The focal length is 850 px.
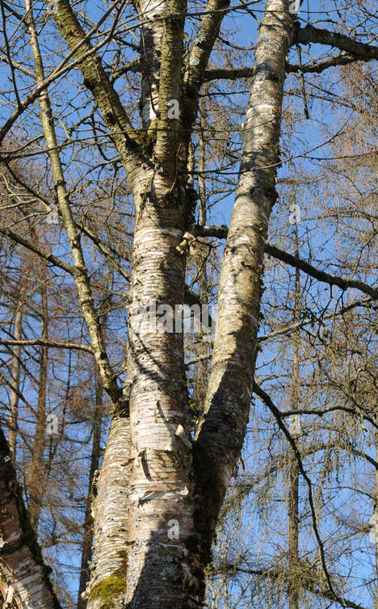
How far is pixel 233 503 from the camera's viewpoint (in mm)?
9403

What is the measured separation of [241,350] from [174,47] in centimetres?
108

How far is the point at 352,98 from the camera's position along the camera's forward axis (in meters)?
10.5

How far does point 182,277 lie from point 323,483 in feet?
20.2

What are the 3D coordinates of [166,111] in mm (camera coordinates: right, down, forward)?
(-77, -663, 2963)

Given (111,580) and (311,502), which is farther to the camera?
(311,502)

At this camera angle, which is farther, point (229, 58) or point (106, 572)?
point (229, 58)

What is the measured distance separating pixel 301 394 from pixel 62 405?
3526mm

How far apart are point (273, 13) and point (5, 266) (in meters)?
7.41

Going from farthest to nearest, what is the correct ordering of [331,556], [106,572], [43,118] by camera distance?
1. [331,556]
2. [43,118]
3. [106,572]

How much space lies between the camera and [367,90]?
10.3 meters

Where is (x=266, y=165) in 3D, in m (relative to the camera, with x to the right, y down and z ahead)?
(0.31, -0.56, 3.50)

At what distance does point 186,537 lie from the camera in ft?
7.92

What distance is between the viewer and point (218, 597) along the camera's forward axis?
948 cm

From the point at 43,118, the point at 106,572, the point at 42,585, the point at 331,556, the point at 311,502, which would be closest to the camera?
the point at 42,585

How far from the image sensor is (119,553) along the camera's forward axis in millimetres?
2811

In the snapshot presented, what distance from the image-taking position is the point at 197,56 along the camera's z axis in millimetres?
3578

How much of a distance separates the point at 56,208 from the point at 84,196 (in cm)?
129

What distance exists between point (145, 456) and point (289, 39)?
2262mm

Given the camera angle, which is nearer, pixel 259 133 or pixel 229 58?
pixel 259 133

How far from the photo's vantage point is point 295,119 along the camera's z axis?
9.93 metres

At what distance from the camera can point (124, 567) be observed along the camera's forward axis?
277 cm

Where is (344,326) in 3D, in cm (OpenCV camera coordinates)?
(121, 17, 662)
